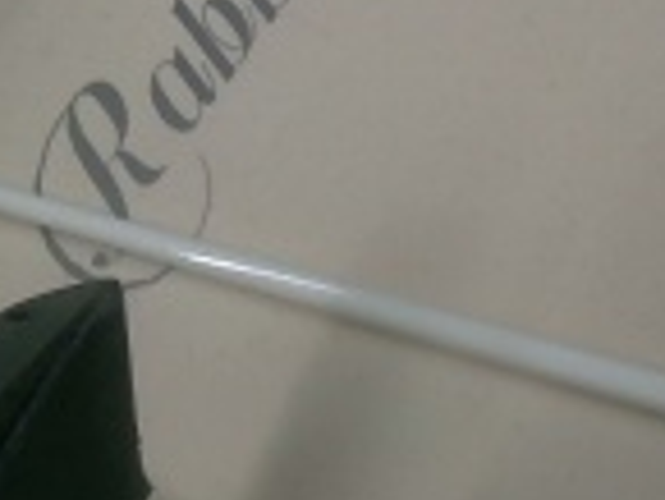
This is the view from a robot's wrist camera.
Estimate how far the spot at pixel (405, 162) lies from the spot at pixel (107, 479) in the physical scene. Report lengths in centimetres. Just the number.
9.4
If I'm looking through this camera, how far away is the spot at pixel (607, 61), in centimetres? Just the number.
17.8
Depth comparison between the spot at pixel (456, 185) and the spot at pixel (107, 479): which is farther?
spot at pixel (456, 185)
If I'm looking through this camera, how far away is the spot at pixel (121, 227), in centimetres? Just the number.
16.9
